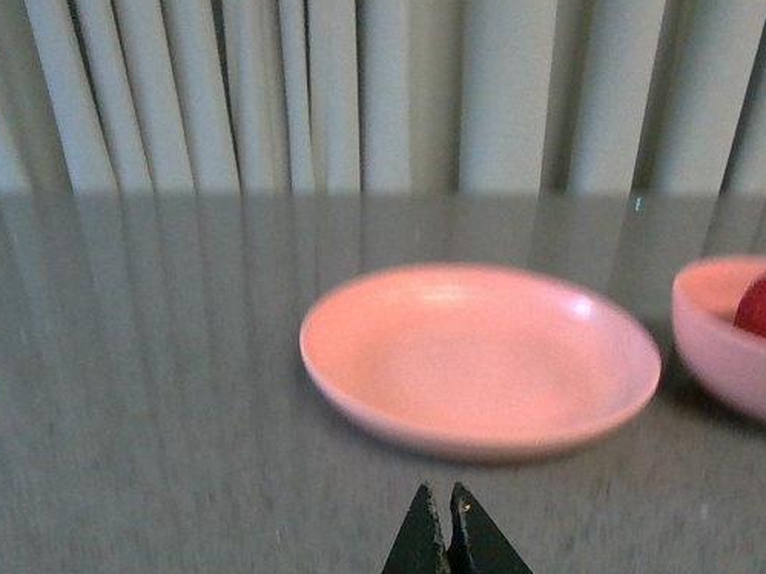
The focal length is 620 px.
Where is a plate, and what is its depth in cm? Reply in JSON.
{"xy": [455, 361], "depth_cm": 36.3}
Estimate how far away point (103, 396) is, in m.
0.339
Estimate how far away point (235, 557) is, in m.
0.238
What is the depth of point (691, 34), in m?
0.643
